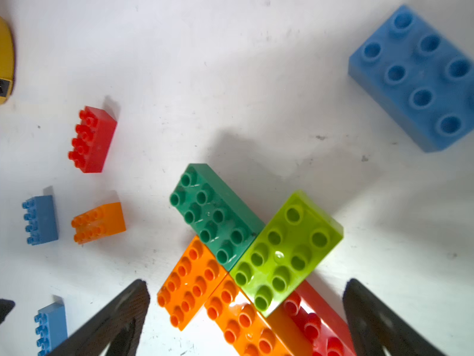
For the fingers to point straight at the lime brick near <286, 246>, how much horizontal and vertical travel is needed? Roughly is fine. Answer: right: 2cm, up: 1cm
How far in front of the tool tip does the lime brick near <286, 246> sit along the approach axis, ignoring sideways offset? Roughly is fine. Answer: about 2cm
